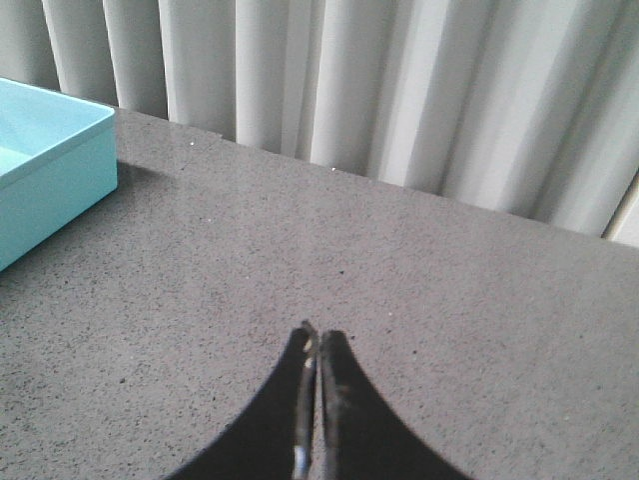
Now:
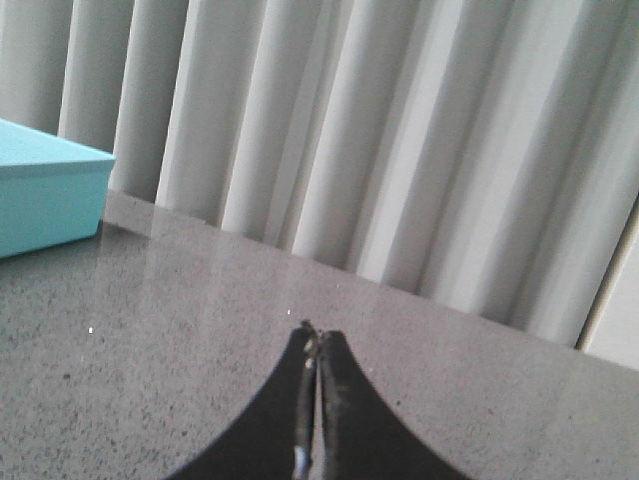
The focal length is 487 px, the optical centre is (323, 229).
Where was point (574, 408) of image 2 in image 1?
[587, 323]
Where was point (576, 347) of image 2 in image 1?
[605, 234]
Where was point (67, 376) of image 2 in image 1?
[123, 380]
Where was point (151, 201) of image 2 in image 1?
[164, 118]
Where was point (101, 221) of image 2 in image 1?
[120, 163]
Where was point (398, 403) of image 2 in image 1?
[414, 352]
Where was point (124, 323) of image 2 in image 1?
[162, 303]
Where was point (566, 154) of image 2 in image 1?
[610, 33]
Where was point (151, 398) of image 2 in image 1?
[195, 391]
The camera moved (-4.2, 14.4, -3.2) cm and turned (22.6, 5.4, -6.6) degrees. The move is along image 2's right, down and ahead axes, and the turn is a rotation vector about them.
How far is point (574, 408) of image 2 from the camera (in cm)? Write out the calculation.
Match in image 1: (587, 323)
Lens distortion: small
Without the rotation = (587, 323) rotated by (-22.6, -5.4, 6.6) degrees = (546, 574)
Parallax in y = 574 − 408 = 166 px
Pixels from centre = 574 − 229 = 345 px
Depth = (focal length × move down − pixels from centre × move ahead) ÷ parallax = (487 × 14.4 − 345 × (-3.2)) ÷ 166 = (7012.8 − (-1104)) ÷ 166 = 8116.8 ÷ 166 = 48.9 cm
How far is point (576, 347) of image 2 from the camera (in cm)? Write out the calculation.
Match in image 1: (605, 234)
Lens distortion: small
Without the rotation = (605, 234) rotated by (-22.6, -5.4, 6.6) degrees = (557, 465)
Parallax in y = 465 − 347 = 118 px
Pixels from centre = 465 − 229 = 236 px
Depth = (focal length × move down − pixels from centre × move ahead) ÷ parallax = (487 × 14.4 − 236 × (-3.2)) ÷ 118 = (7012.8 − (-755.2)) ÷ 118 = 7768 ÷ 118 = 65.8 cm
